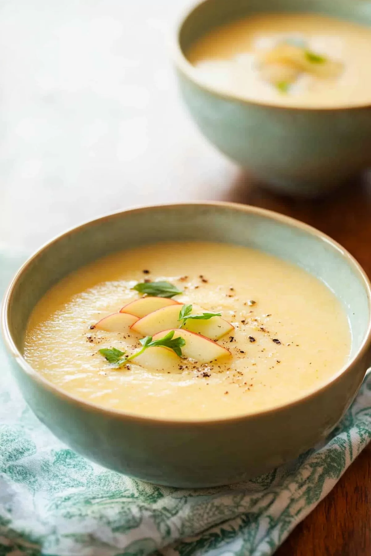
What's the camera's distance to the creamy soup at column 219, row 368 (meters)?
0.462
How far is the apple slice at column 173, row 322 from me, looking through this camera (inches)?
18.9
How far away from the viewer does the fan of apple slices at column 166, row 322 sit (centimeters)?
47.8
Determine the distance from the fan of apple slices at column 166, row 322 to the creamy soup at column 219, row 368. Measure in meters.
0.033
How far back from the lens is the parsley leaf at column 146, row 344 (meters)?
0.462
